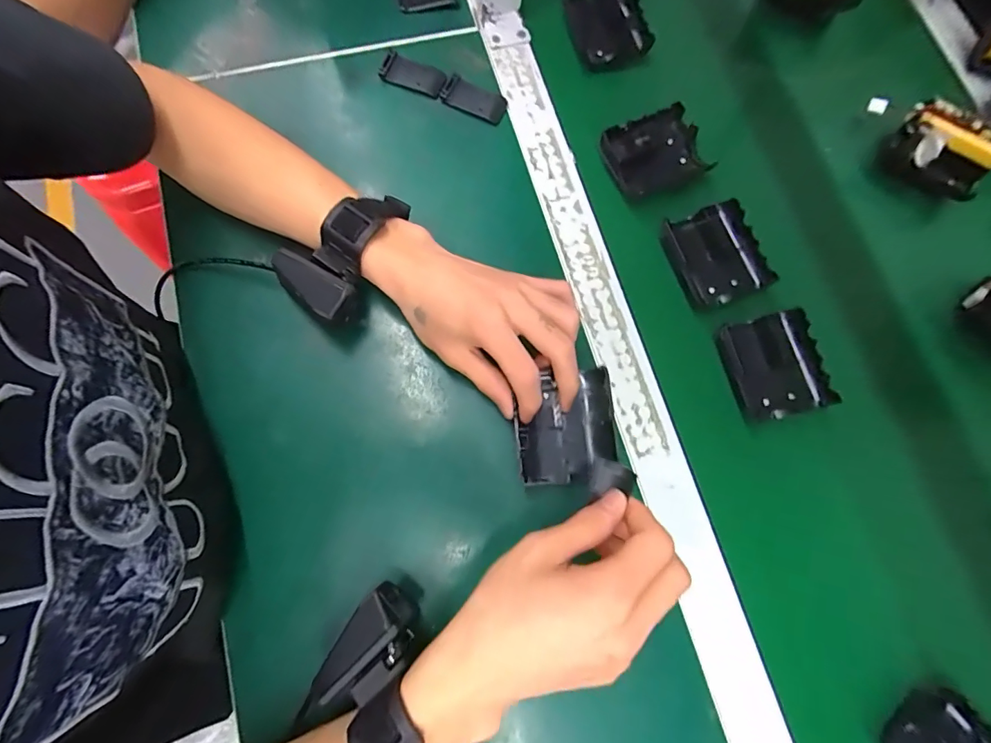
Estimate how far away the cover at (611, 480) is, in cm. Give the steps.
Opposite edges: (589, 478), (636, 478)
Real span ≈ 3.0 cm
Span in the image = 636 - 589 = 47 px
Focal length ≈ 450 px
Distance from the camera = focal length × real span / span in the image = 450 × 3.0 / 47 = 28.7 cm
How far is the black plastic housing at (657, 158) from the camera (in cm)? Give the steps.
Opposite edges: (605, 165), (698, 130)
Real span ≈ 8.5 cm
Span in the image = √((698 - 605)² + (165 - 130)²) = 99 px
Distance from the camera = focal length × real span / span in the image = 450 × 8.5 / 99 = 38.6 cm
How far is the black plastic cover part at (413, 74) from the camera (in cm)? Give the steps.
Opposite edges: (382, 63), (443, 88)
Real span ≈ 6.0 cm
Span in the image = √((443 - 382)² + (88 - 63)²) = 66 px
Distance from the camera = focal length × real span / span in the image = 450 × 6.0 / 66 = 40.9 cm
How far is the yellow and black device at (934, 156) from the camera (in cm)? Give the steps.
Opposite edges: (898, 127), (990, 172)
Real span ≈ 9.1 cm
Span in the image = √((990 - 898)² + (172 - 127)²) = 102 px
Distance from the camera = focal length × real span / span in the image = 450 × 9.1 / 102 = 40.1 cm
